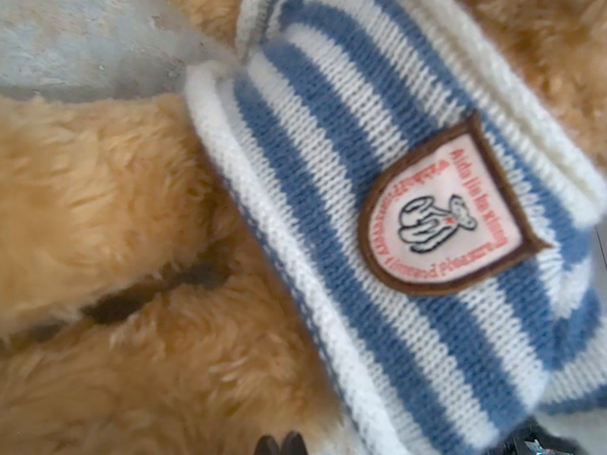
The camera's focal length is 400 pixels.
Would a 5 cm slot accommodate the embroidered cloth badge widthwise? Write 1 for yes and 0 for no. 1
